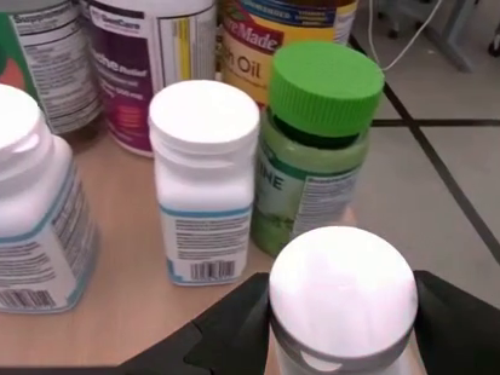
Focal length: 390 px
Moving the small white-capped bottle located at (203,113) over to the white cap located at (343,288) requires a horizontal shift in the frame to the right.
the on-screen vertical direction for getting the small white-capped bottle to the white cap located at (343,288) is down
